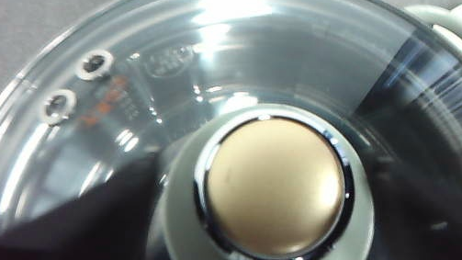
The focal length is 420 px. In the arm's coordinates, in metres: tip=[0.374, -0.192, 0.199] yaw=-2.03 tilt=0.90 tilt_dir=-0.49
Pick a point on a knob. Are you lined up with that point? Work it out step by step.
Knob: at (276, 191)
Where the gripper would land if lowered straight down: (263, 161)
Offset right in the image ≈ 0.000 m
Offset up in the image ≈ -0.023 m
Image right, in the arm's axes = (cos(yaw), sin(yaw)) = (cos(-2.03), sin(-2.03)) = (-0.443, -0.896)
Image up, in the arm's axes = (-sin(yaw), cos(yaw)) = (0.896, -0.443)
Move = offset right × image right + offset up × image up = 0.000 × (-0.443, -0.896) + (-0.023) × (0.896, -0.443) = (-0.021, 0.010) m
Target = tip + move = (0.374, -0.192) + (-0.021, 0.010) = (0.353, -0.182) m
Length of the move = √((-0.021)² + 0.010²) = 0.023 m
Lined up (within 0.02 m)? 0.023 ≥ 0.02, so no
